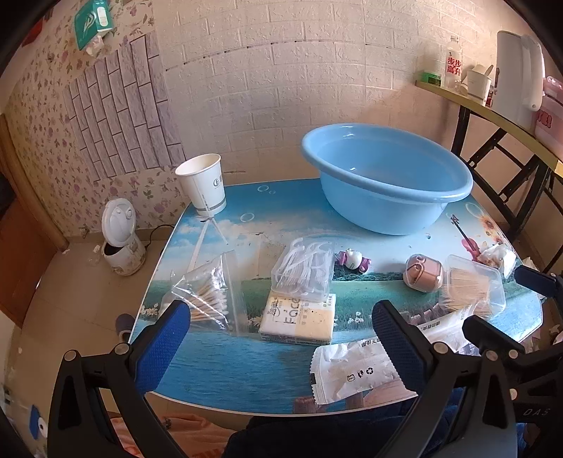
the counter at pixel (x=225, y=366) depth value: 6.8 in
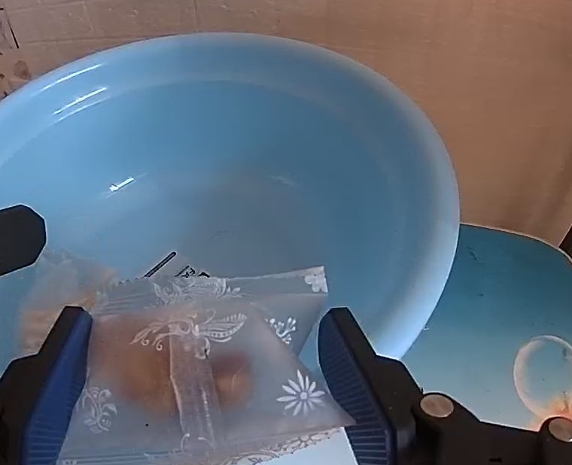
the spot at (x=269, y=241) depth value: 11.0 in
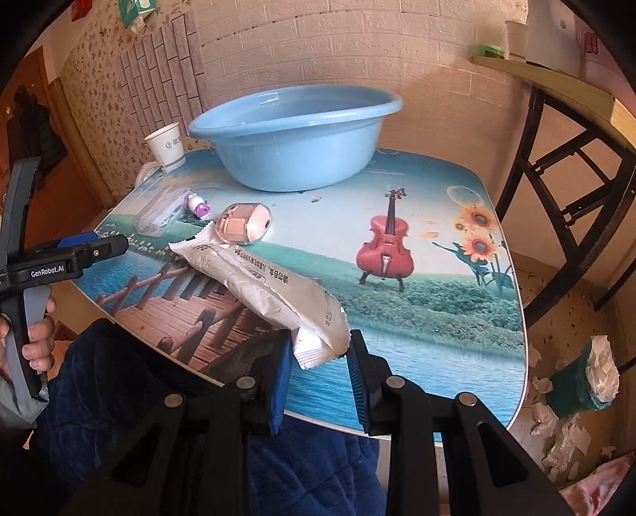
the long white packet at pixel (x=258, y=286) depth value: 5.3 in
